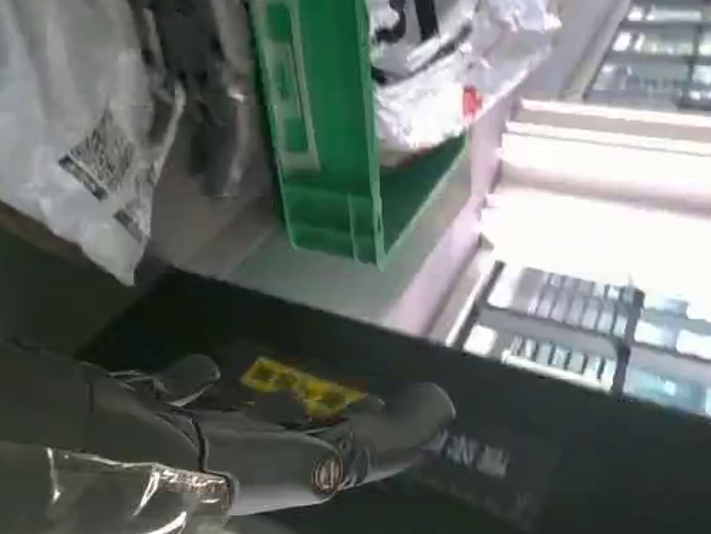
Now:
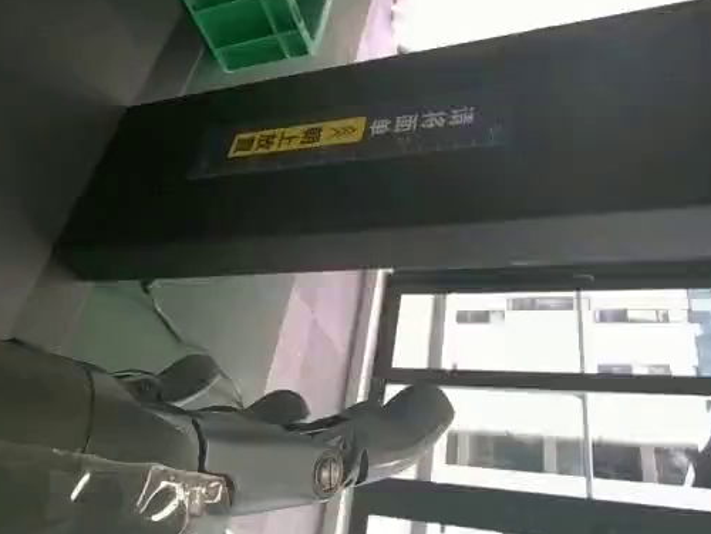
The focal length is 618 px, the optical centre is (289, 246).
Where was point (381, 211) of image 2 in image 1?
out of view
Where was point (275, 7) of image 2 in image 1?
[359, 211]
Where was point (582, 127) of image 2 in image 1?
out of view
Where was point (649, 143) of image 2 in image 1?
out of view
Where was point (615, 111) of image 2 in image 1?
out of view
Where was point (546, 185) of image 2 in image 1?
out of view
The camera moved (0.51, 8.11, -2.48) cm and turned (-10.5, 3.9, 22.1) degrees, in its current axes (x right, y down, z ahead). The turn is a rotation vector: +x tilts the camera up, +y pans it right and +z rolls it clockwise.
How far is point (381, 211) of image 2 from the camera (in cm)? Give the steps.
Match in image 1: out of view, so can't triangulate
Depth by eye: about 32.8 cm
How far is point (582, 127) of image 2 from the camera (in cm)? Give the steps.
Match in image 1: out of view, so can't triangulate
Depth by eye: about 30.7 cm
